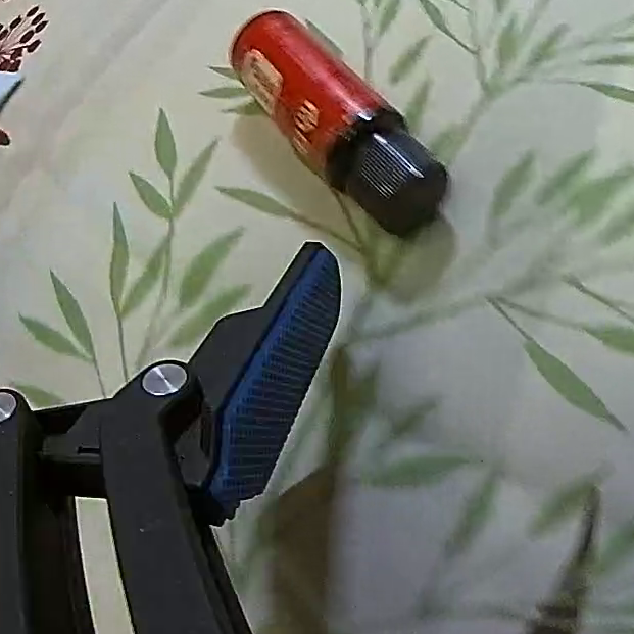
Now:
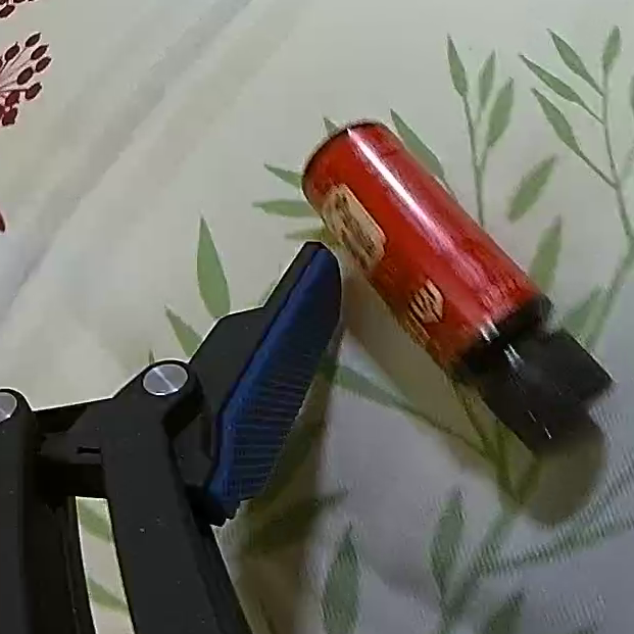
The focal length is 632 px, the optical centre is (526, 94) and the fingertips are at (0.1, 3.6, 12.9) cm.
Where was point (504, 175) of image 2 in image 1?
[389, 52]
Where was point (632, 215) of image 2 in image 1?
[488, 73]
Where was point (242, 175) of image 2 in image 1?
[191, 78]
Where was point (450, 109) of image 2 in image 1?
[350, 13]
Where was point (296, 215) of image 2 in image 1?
[229, 96]
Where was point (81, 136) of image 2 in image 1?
[69, 71]
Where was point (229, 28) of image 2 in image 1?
out of view
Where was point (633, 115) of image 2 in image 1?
[495, 5]
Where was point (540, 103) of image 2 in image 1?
[421, 3]
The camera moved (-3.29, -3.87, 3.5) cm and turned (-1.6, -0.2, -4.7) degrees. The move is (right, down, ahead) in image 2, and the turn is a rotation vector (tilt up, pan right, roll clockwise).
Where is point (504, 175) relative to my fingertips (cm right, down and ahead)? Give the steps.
Match in image 1: (389, 52)
Lens distortion: small
Corrected for the turn = (389, 52) rotated by (1.6, 0.2, 4.7) degrees = (396, 23)
Disparity in y = 23 - 175 = -152 px
Pixels from centre = 23 - 94 = -71 px
Depth = (focal length · move down - pixels from centre · move ahead) / disparity = (632 · (-3.87) - (-71) · 3.5) / (-152) = (-2445.84 - (-248.5)) / (-152) = -2197.34 / (-152) = 14.5 cm
Right of the camera = (x - centre x) · depth / focal length = (504 - 526) · 14.5 / 632 = -0.5 cm
Down from the camera = (y - centre y) · depth / focal length = (175 - 94) · 14.5 / 632 = 1.9 cm
Offset = (right, down, depth) - fingertips = (-0.5, 1.9, 14.5) - (0.1, 3.6, 12.9) = (-0.6, -1.7, 1.6) cm
Would closing now pinch that exact spot? no
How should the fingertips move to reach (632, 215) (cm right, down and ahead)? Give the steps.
Match in image 1: (488, 73)
Lens distortion: small
Corrected for the turn = (488, 73) rotated by (1.6, 0.2, 4.7) degrees = (493, 52)
Disparity in y = 52 - 215 = -163 px
Pixels from centre = 52 - 94 = -42 px
Depth = (focal length · move down - pixels from centre · move ahead) / disparity = (632 · (-3.87) - (-42) · 3.5) / (-163) = (-2445.84 - (-147)) / (-163) = -2298.84 / (-163) = 14.1 cm
Right of the camera = (x - centre x) · depth / focal length = (632 - 526) · 14.1 / 632 = 2.4 cm
Down from the camera = (y - centre y) · depth / focal length = (215 - 94) · 14.1 / 632 = 2.7 cm
Offset = (right, down, depth) - fingertips = (2.4, 2.7, 14.1) - (0.1, 3.6, 12.9) = (2.3, -0.9, 1.2) cm
Would closing now pinch that exact spot? maybe
